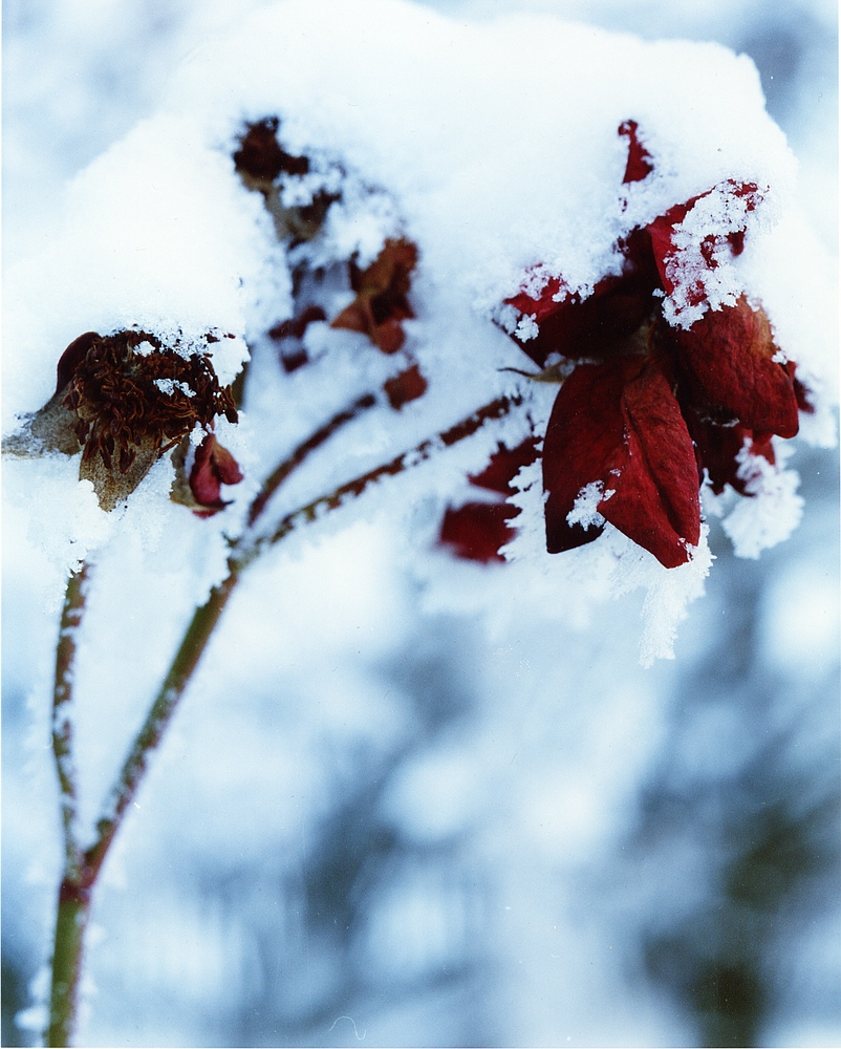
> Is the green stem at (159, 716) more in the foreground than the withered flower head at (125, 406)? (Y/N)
N
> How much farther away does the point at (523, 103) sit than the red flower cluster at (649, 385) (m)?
0.029
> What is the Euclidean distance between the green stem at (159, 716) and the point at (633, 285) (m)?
0.108
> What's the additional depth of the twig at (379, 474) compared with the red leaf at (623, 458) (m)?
0.041
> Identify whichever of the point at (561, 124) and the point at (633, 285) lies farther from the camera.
point at (561, 124)
